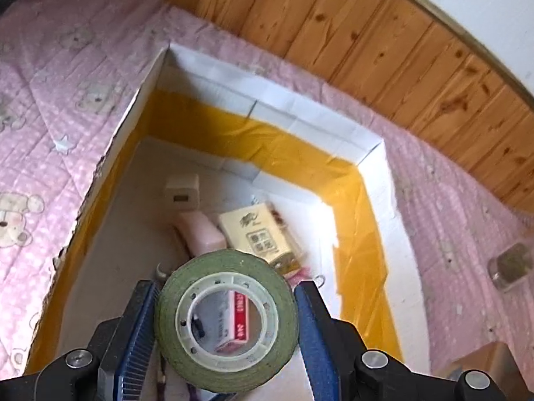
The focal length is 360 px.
How broad is the green tape roll? (in cm) Just the number.
4.6
Distance between the green tape roll at 206,274 and the box at 255,142 please
(in cm) Just the number.
24.4
Report the depth value at the box at 255,142. (in cm) Just the number.
34.7
